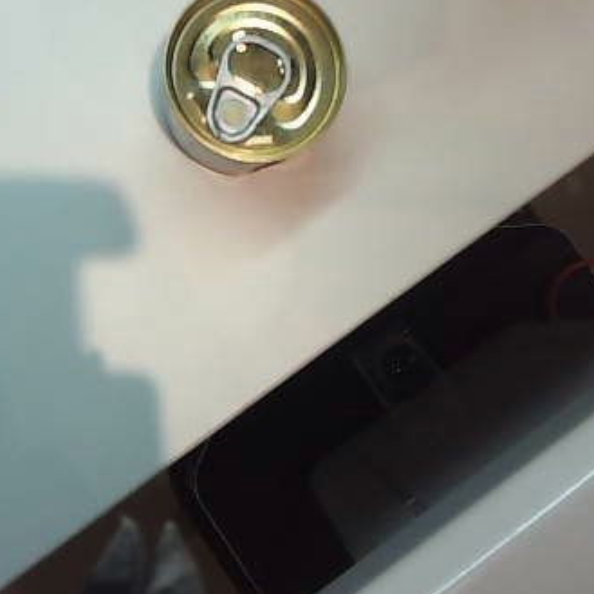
[request] Given the gripper's current pointing direction, how far ahead of the fingertips is the red can at <248, 78>, in inches? Tell me briefly.
[reply] Around 7 inches forward.
